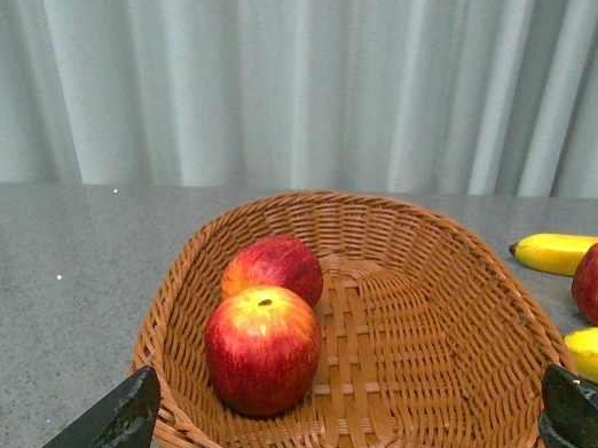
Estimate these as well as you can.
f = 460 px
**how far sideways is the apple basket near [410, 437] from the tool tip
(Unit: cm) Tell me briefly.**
Estimate: 5.2 centimetres to the right.

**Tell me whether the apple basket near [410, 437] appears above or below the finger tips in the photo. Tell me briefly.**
The apple basket near [410, 437] appears below the finger tips in the photo.

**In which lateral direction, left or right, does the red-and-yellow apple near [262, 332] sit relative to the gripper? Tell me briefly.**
Looks like left.

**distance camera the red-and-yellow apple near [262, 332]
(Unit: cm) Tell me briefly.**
Approximately 23.9 centimetres.

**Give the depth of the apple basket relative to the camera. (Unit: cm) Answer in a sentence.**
Its depth is about 25.5 centimetres.

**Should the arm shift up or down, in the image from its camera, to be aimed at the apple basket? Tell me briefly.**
Should be down.

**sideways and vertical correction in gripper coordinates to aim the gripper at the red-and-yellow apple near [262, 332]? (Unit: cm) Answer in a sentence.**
Move the gripper 2.9 centimetres to the left and 7.6 centimetres down.

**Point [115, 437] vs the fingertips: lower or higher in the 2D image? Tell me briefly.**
Point [115, 437] is lower in the 2D image.

